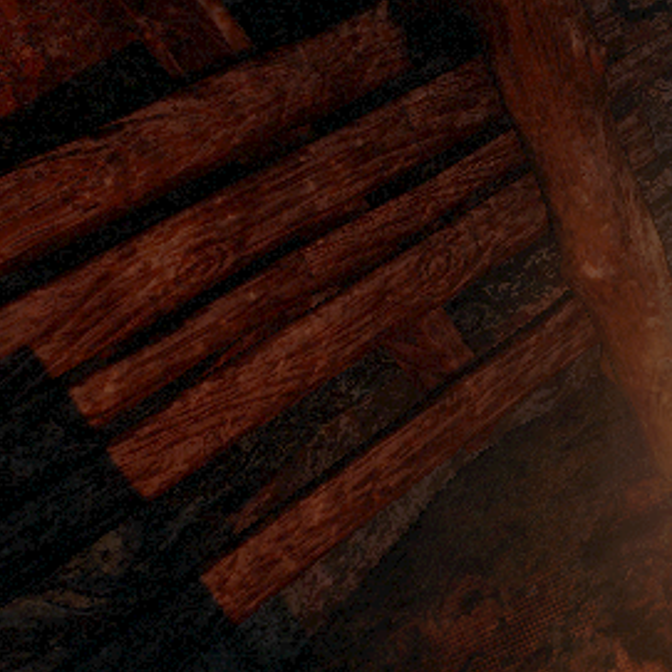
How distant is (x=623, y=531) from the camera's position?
3.22 m

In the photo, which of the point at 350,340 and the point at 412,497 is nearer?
the point at 350,340

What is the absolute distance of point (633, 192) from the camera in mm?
2624

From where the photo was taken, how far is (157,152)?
7.54 ft

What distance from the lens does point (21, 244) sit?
2.27 meters

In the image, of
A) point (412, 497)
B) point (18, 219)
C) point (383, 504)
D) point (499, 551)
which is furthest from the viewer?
point (412, 497)

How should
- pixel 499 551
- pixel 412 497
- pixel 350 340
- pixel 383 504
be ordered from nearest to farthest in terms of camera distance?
pixel 350 340, pixel 383 504, pixel 499 551, pixel 412 497

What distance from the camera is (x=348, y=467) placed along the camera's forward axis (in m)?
2.86

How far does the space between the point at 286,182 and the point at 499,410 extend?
3.92ft

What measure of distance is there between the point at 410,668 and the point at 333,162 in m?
2.06

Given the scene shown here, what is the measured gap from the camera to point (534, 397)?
4.04 meters

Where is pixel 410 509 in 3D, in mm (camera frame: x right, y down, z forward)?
(388, 792, 4059)

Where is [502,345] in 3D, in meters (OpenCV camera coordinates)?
(0.62, 0.04, 2.98)

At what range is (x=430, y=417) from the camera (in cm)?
291

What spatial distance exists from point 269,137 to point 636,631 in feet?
6.70

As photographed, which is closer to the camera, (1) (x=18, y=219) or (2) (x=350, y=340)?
(1) (x=18, y=219)

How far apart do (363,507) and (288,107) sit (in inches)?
54.2

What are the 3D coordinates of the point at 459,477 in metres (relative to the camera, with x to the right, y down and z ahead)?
(0.63, 0.67, 4.10)

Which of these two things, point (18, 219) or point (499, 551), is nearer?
point (18, 219)

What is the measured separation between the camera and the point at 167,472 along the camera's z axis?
8.68 ft

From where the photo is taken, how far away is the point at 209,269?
2.48 meters

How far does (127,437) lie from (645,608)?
1797mm

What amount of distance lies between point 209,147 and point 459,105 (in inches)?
32.7
